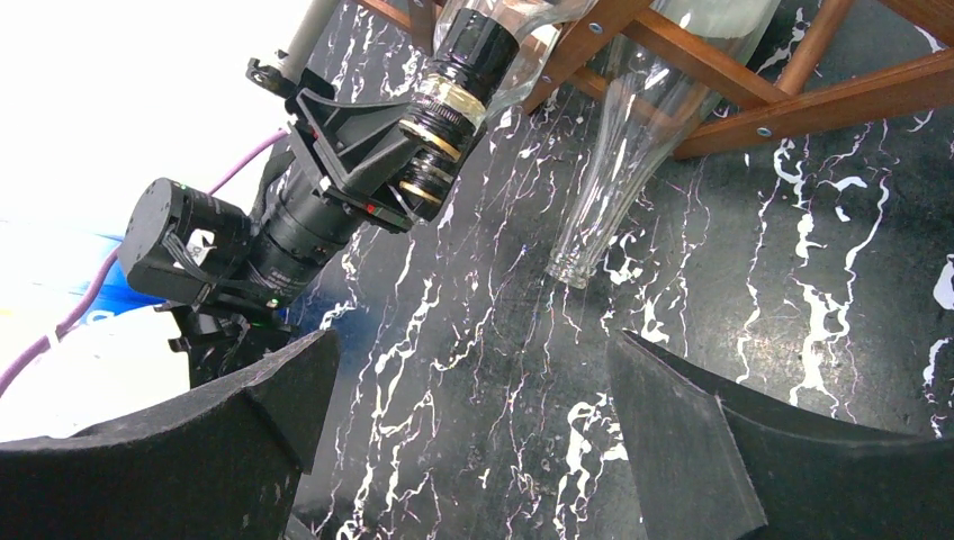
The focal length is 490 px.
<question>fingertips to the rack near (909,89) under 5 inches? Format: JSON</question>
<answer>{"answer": false}</answer>
